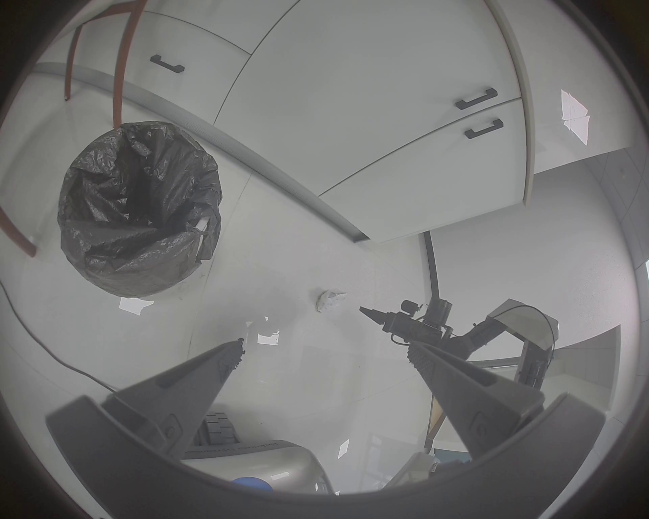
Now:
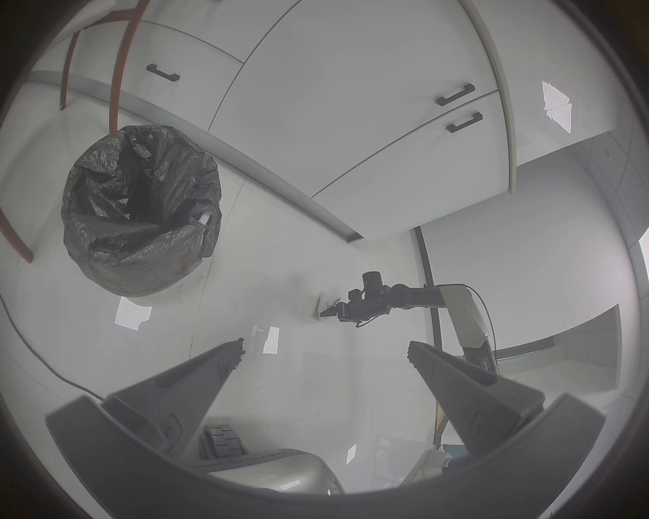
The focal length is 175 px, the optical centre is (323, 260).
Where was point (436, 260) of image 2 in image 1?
[442, 263]
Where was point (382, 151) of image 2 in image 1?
[395, 153]
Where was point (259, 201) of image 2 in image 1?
[265, 197]
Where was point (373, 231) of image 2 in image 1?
[381, 233]
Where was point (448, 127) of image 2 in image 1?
[466, 132]
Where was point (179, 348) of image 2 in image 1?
[178, 345]
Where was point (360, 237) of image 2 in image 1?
[366, 238]
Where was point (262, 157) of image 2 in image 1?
[269, 153]
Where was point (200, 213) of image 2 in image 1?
[197, 219]
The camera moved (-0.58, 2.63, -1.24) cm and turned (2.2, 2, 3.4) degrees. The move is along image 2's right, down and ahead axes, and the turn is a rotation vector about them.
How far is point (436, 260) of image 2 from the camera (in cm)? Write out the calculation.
Match in image 1: (442, 263)
Lens distortion: too large to triangulate
Depth ≈ 211.2 cm
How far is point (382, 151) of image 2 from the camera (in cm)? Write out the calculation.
Match in image 1: (395, 153)
Lens distortion: too large to triangulate
Depth ≈ 42.4 cm
